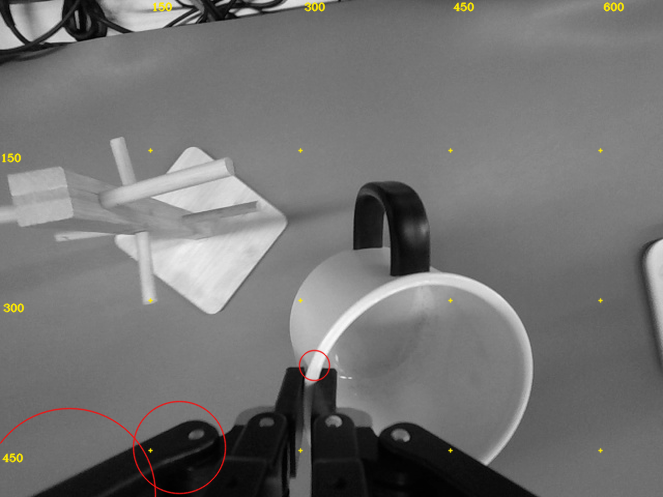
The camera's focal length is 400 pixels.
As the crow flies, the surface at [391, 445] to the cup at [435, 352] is 11.7 cm.
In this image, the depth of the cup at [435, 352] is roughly 21.6 cm.
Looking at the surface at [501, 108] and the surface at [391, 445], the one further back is the surface at [501, 108].
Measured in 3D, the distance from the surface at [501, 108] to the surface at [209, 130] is 40.2 cm.
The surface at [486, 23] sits 55.7 cm from the camera.
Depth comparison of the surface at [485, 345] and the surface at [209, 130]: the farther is the surface at [209, 130].
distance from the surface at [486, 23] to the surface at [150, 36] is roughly 45.3 cm
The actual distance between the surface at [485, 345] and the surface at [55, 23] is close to 64.5 cm.
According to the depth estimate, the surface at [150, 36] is 51.2 cm from the camera.
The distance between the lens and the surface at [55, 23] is 51.9 cm.
